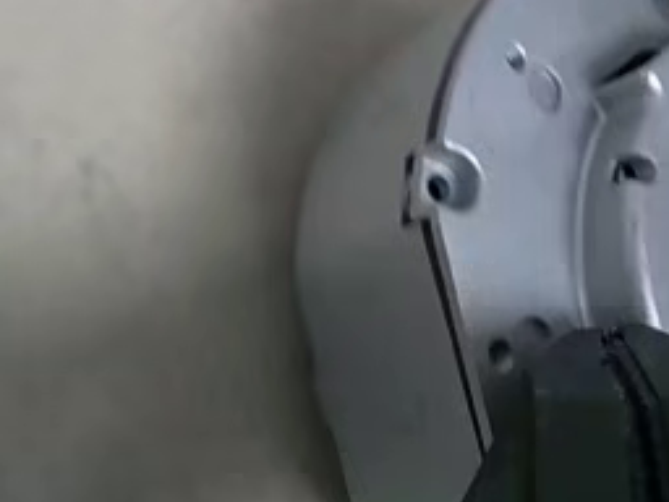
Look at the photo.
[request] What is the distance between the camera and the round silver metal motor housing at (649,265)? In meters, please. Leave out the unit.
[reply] 0.108
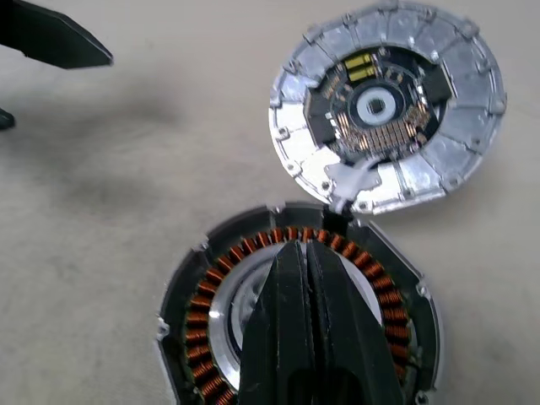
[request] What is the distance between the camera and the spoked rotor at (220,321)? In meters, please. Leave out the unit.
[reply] 0.106
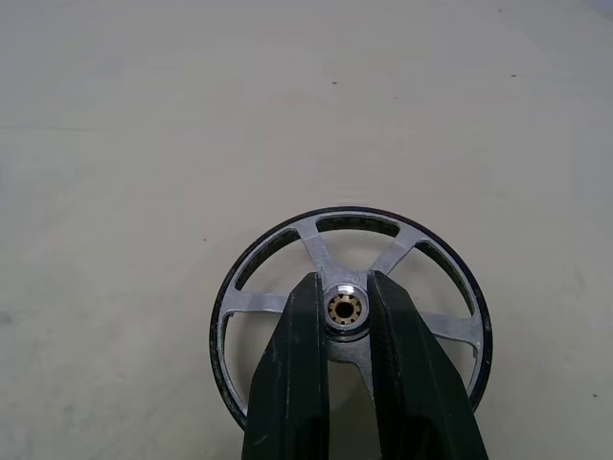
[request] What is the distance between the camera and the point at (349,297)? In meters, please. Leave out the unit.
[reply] 0.094
